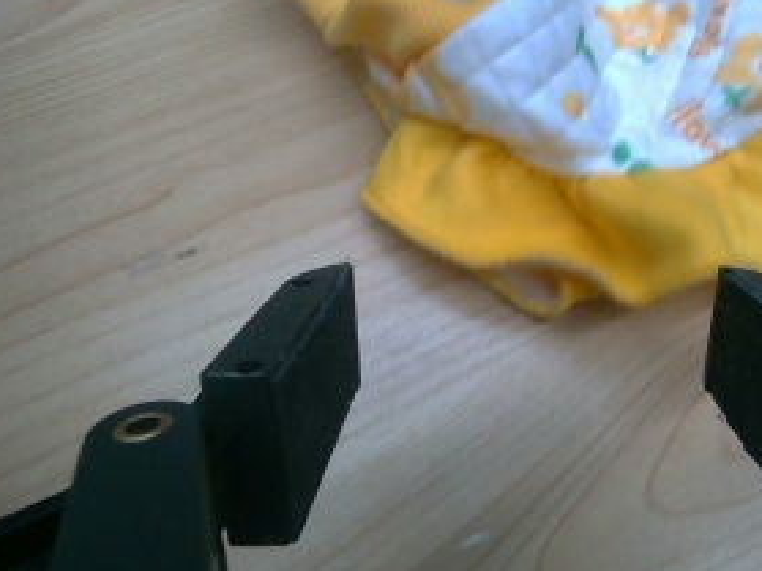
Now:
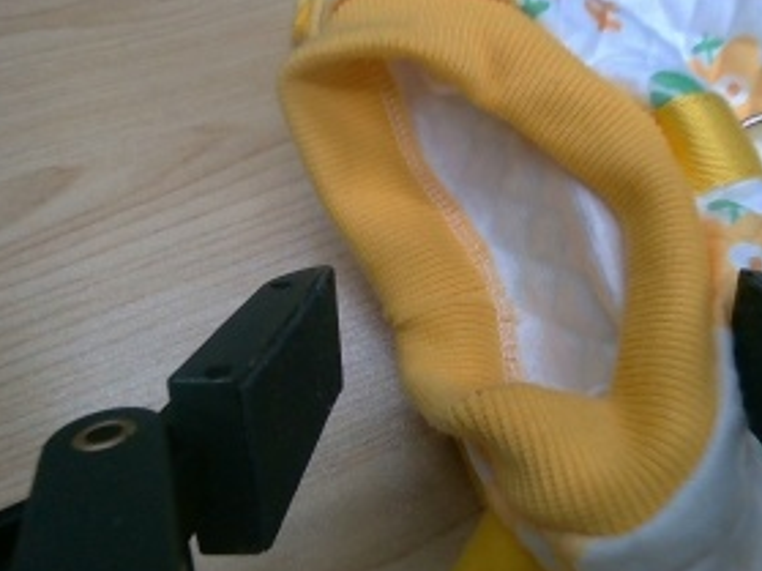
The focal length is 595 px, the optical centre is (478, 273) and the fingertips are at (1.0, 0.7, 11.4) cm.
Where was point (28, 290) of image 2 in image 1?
[61, 58]
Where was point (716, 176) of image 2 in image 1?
out of view
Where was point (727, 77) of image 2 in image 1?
out of view
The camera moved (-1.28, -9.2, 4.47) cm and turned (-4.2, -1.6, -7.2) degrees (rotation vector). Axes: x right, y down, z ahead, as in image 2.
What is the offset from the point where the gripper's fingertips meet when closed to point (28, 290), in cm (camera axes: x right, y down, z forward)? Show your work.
In image 1: (61, 58)
Lens distortion: small
Without the rotation = (61, 58) rotated by (4.2, 1.6, 7.2) degrees = (105, -39)
Disparity in y = -39 - 290 = -329 px
Pixels from centre = -39 - 273 = -312 px
Depth = (focal length × move down - pixels from centre × move ahead) / disparity = (595 × (-9.2) - (-312) × 4.47) / (-329) = (-5474 - (-1394.64)) / (-329) = -4079.36 / (-329) = 12.4 cm
Right of the camera = (x - centre x) × depth / focal length = (28 - 478) × 12.4 / 595 = -9.4 cm
Down from the camera = (y - centre y) × depth / focal length = (290 - 273) × 12.4 / 595 = 0.4 cm
From the fingertips = (right, down, depth) - fingertips = (-9.4, 0.4, 12.4) - (1.0, 0.7, 11.4) = (-10.4, -0.3, 1.0) cm
If I closed now, would that point be between the fingertips? no
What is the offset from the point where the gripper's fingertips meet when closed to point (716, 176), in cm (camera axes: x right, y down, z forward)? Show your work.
In image 1: out of view, so can't triangulate
Depth by eye ≈ 11.3 cm
Right of the camera = (x - centre x) × depth / focal length = (716 - 478) × 11.3 / 595 = 4.5 cm
Down from the camera = (y - centre y) × depth / focal length = (176 - 273) × 11.3 / 595 = -1.8 cm
From the fingertips = (right, down, depth) - fingertips = (4.5, -1.8, 11.3) - (1.0, 0.7, 11.4) = (3.5, -2.5, -0.1) cm
If I closed now, would that point be between the fingertips? no
